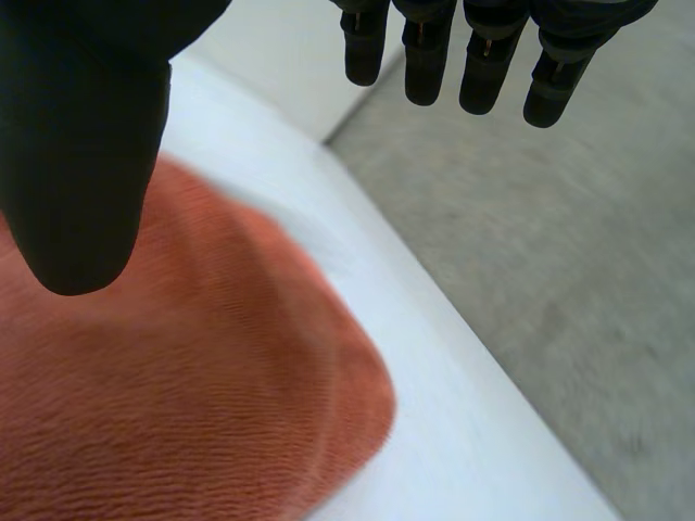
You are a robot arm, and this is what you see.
depth of the surface at (394, 465): 27.8cm
camera-to-surface at (273, 72) distance: 78.7cm
viewer distance to the surface at (541, 379): 61.5cm
camera range to the surface at (205, 172): 40.6cm
3D distance between the surface at (648, 65) and the surface at (205, 172): 63.9cm
